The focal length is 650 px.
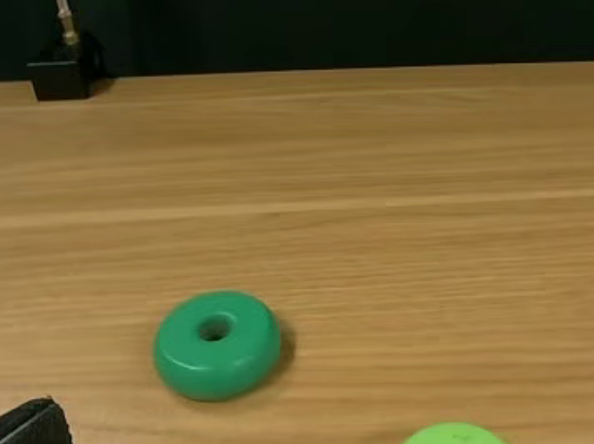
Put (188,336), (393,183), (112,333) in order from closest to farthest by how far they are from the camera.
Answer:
(188,336)
(112,333)
(393,183)

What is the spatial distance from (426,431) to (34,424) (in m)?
0.188

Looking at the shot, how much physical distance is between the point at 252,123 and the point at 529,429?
0.335m

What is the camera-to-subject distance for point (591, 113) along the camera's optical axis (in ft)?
1.638

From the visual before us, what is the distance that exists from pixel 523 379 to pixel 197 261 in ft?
0.634

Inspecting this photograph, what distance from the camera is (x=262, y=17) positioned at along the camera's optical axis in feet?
2.231

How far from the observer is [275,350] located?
12.00 inches

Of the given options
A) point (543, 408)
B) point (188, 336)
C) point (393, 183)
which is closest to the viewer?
point (543, 408)

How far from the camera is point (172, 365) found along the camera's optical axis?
0.295m

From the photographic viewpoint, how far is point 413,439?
247mm

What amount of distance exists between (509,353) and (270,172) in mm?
221

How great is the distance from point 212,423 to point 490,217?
0.691 ft

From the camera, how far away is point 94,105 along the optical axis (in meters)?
0.577

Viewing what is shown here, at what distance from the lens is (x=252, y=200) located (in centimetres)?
43.3

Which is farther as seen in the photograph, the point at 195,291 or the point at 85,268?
the point at 85,268

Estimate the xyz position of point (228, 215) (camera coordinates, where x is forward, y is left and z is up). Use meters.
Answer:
(0.420, 0.042, 0.004)

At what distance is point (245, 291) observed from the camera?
1.173 feet

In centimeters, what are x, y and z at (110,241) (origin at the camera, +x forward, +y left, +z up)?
(40.8, 11.2, -1.2)

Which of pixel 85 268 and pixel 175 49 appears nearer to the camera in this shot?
pixel 85 268

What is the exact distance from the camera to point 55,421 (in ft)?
0.323

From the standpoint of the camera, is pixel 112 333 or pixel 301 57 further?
pixel 301 57

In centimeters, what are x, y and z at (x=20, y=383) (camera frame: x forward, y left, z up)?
(32.0, 12.8, -7.5)

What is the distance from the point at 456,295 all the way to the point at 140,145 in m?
0.281
